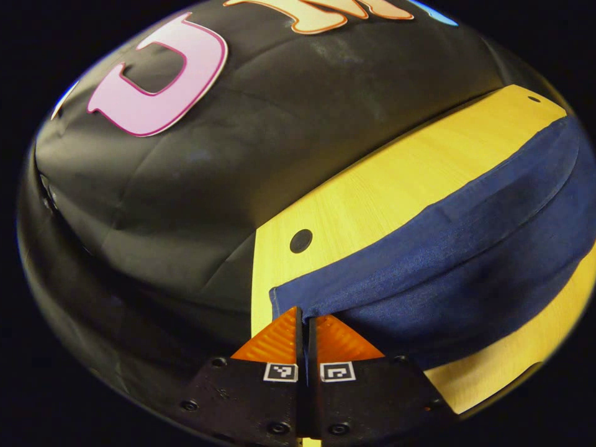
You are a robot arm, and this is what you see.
**Question:** checking depth order, pixel (221, 254) or pixel (316, 83) nearer the camera?
**Answer:** Pixel (316, 83).

**Question:** Give the depth of pixel (179, 138) relative to the camera.
**Answer:** ~33.6 cm.

**Question:** Tell me the distance between pixel (325, 252) and pixel (221, 254).
**Answer:** ~42.6 cm.

**Question:** In this image, is pixel (171, 293) over 100 cm away from the camera? (Y/N)
**Answer:** N.

**Question:** depth from camera for pixel (216, 136)
**Answer:** ~35.7 cm.

**Question:** does pixel (396, 149) exceed 50 cm in distance from the camera
(Y/N)
**Answer:** N.

**Question:** Depth estimate for pixel (325, 252), please.
**Answer:** ~34.0 cm.

**Question:** Find the distance between pixel (171, 293) and pixel (396, 149).
**Answer:** ~93.2 cm.

